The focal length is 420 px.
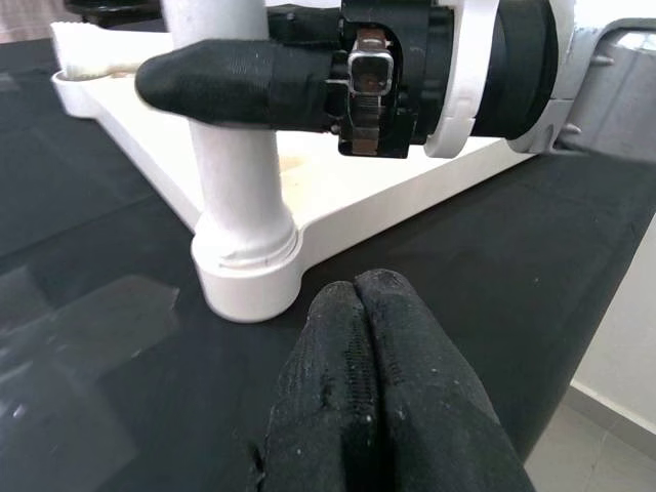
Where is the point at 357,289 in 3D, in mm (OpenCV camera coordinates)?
(6, 10, 89)

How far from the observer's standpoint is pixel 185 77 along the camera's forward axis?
11.0 cm

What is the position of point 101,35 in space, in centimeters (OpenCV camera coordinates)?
(-19.0, -17.4, 34.4)

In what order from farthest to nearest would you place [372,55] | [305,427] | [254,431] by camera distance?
[254,431], [372,55], [305,427]

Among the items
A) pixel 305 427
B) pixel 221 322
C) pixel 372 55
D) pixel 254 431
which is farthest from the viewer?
pixel 221 322

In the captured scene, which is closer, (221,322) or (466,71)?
(466,71)

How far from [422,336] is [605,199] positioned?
283 millimetres

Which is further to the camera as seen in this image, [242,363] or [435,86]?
[242,363]

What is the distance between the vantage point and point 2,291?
20.1 centimetres

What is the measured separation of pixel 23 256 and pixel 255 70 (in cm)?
19.0

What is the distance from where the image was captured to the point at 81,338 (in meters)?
0.18

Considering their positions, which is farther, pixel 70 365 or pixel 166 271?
pixel 166 271

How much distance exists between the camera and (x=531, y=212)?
0.27 metres

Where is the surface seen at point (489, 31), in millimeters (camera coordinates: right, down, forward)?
(41, -55, 107)

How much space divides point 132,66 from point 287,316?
0.976 feet

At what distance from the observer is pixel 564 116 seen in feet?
0.41

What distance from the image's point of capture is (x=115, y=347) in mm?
177

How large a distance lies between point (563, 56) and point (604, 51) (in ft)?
0.04

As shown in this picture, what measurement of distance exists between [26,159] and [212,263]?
228 mm

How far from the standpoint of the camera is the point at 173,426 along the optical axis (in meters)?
0.15

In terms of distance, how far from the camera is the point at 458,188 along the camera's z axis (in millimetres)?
273

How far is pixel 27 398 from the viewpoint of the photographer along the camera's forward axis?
158 mm

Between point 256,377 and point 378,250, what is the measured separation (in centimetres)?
10.1
